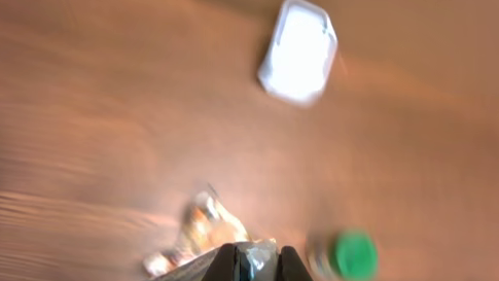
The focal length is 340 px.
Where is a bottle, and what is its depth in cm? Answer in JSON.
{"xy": [342, 252], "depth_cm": 44.8}
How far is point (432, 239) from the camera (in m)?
0.613
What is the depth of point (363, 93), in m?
0.656
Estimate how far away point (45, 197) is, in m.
0.416
